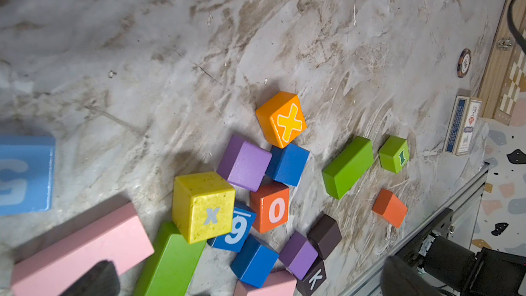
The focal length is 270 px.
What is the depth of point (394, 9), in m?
0.274
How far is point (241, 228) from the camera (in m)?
0.196
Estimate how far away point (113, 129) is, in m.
0.148
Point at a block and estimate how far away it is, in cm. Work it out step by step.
Location: (6, 162)
Opposite edges: (7, 214), (9, 135)
Size in pixels = sqrt((9 - 7)**2 + (214 - 135)**2) = 79 px
True size ~ 3.3 cm
Distance = focal length * true size / size in pixels = 270 * 3.3 / 79 = 11.3 cm
